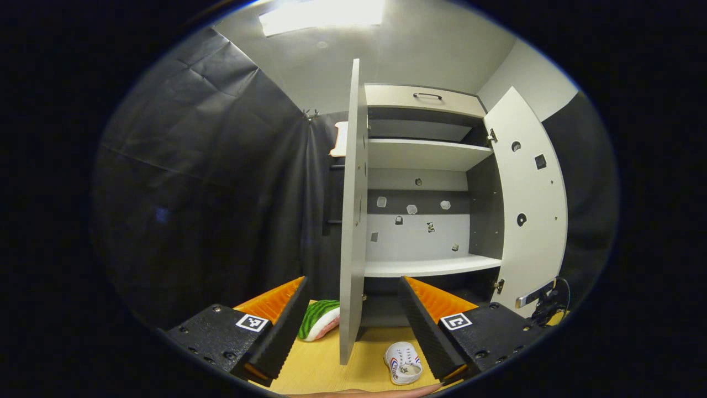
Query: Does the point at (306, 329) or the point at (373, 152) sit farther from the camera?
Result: The point at (373, 152)
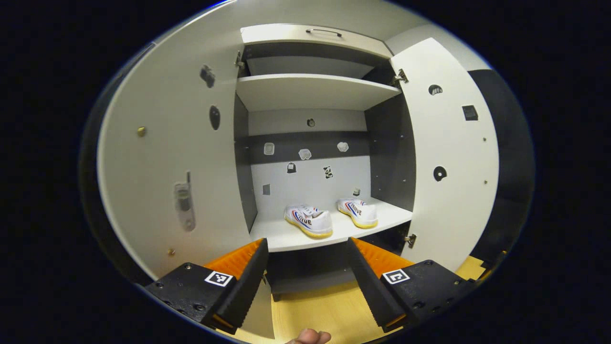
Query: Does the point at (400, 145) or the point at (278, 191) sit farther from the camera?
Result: The point at (278, 191)
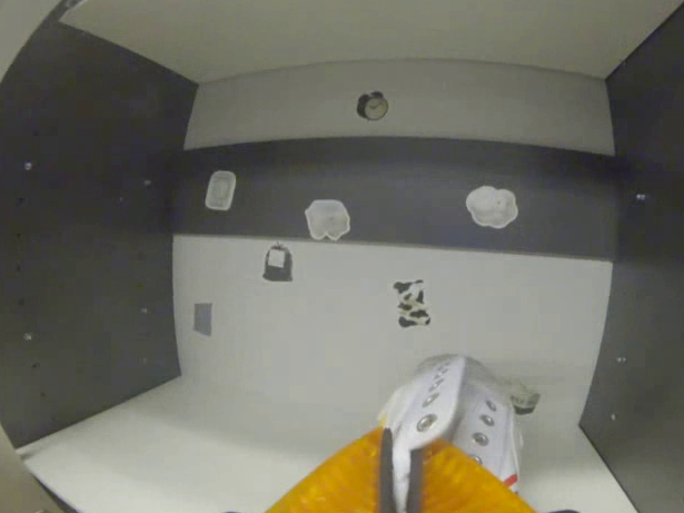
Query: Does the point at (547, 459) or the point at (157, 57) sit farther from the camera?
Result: The point at (157, 57)
